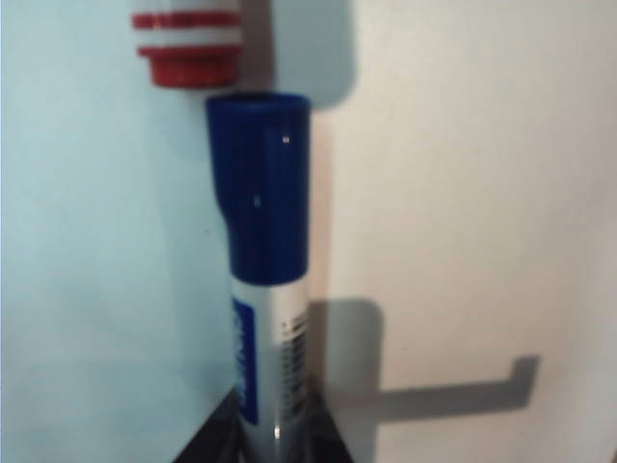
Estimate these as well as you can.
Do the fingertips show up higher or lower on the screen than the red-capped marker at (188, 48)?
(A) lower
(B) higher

A

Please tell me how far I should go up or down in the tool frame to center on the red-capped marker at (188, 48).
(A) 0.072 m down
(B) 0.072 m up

B

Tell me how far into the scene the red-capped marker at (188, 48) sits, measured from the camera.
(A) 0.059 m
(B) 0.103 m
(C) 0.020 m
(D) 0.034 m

A

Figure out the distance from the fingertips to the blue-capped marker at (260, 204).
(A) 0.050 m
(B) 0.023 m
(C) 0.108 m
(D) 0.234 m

A

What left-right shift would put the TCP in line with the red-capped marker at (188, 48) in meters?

0.008 m left

